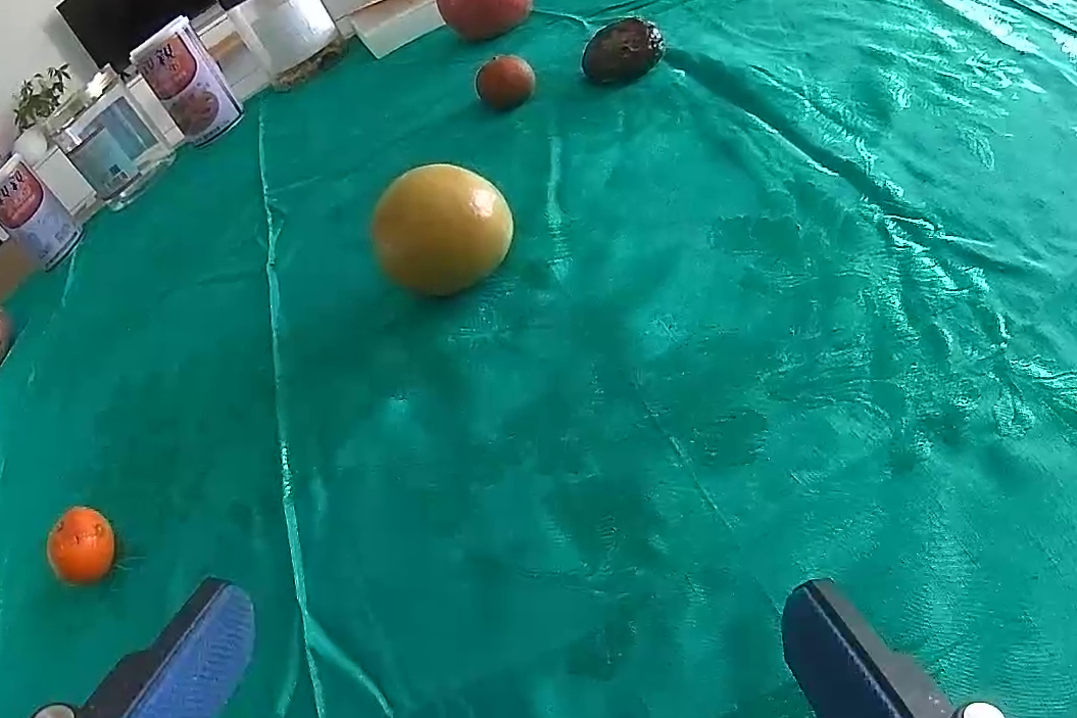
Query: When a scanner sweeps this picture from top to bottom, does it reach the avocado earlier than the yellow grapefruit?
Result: Yes.
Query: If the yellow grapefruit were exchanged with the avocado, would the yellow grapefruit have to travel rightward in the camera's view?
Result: Yes.
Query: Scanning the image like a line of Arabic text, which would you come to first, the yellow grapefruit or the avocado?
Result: The avocado.
